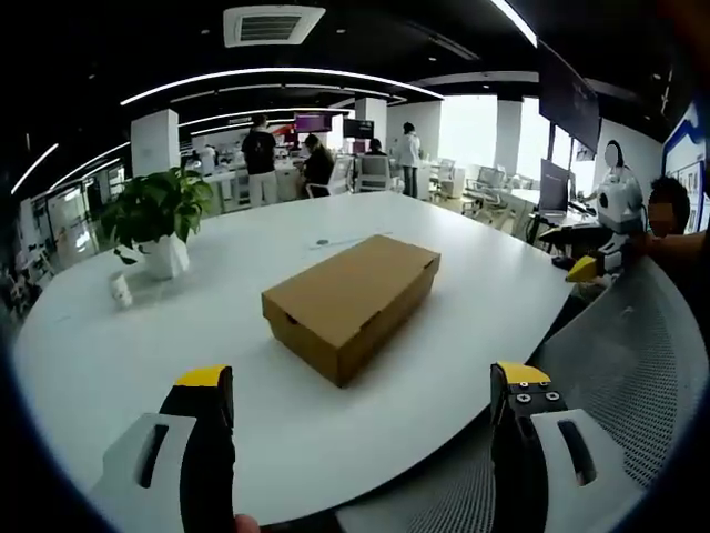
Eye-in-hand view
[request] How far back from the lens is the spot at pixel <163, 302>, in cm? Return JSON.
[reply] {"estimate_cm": 40.6}
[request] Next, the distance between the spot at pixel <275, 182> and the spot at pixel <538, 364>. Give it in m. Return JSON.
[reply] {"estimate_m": 3.110}
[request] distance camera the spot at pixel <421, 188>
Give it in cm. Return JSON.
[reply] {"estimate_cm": 412.4}
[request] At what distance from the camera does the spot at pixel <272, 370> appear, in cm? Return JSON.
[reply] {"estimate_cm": 30.1}
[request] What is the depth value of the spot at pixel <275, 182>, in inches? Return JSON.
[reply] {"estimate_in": 108.8}
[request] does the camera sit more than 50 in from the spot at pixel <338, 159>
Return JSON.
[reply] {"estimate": true}
